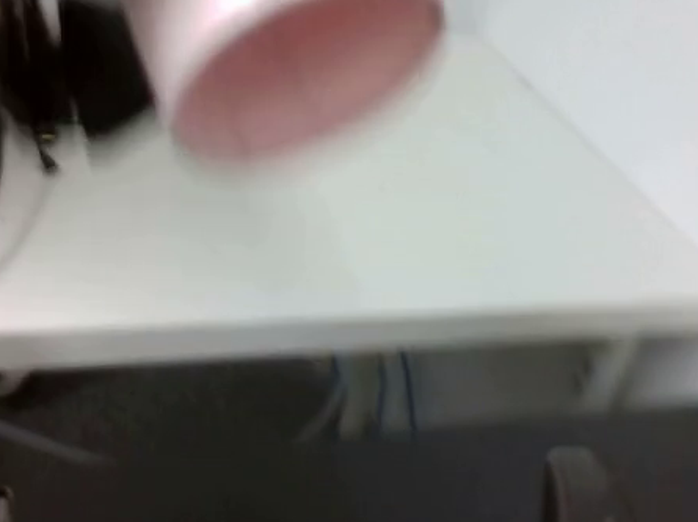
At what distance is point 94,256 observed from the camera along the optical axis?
750 millimetres

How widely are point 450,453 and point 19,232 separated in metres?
0.38

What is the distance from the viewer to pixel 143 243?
0.78 m

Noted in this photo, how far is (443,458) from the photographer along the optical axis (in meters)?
0.66

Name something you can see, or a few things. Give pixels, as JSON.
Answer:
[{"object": "cup", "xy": [276, 21]}]

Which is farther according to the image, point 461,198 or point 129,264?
point 461,198

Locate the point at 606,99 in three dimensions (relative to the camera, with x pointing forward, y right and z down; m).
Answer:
(1.012, 0.273, -0.172)

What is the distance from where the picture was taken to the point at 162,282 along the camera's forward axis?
736 mm

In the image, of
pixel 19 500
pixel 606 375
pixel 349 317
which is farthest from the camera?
pixel 606 375

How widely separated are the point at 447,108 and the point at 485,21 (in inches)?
8.51

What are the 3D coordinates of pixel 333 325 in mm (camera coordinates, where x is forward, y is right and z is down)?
(735, -12, 50)

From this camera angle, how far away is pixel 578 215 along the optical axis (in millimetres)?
926

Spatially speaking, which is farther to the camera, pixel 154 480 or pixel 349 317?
pixel 349 317

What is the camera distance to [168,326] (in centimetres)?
69.5

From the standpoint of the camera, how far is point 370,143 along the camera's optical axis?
0.99 m

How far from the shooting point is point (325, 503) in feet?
2.00

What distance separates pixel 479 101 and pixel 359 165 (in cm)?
24.5

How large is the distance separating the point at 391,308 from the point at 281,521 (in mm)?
216
